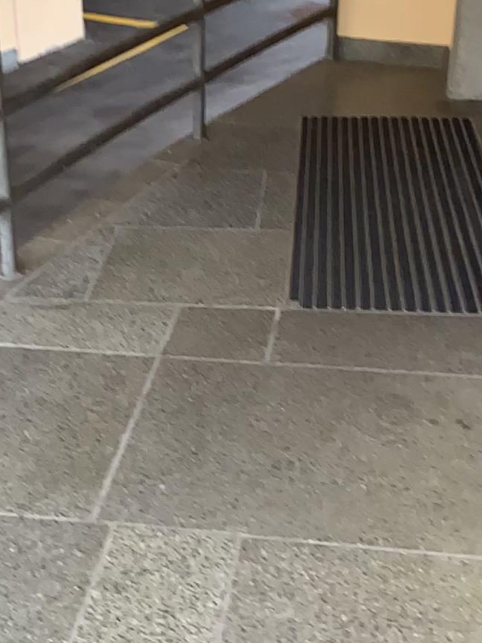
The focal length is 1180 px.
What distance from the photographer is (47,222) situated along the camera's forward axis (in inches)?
136

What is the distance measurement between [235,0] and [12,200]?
169 cm

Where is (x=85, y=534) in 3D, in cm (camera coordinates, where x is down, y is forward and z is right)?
(40, 221, -29)

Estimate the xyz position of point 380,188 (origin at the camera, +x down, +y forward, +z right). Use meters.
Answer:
(-0.43, 3.89, 0.46)

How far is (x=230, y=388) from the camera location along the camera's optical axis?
2701 mm

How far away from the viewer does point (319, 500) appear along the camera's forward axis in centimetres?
231

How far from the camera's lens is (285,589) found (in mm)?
2069

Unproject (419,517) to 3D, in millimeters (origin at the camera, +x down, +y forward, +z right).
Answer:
(372, 2260, 339)

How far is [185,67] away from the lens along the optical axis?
4259mm

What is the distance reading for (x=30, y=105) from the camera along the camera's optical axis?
334 centimetres

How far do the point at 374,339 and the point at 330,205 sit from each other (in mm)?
910

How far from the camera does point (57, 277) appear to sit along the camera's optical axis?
127 inches

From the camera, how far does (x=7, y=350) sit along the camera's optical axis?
9.39 ft

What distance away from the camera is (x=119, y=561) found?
2.14m
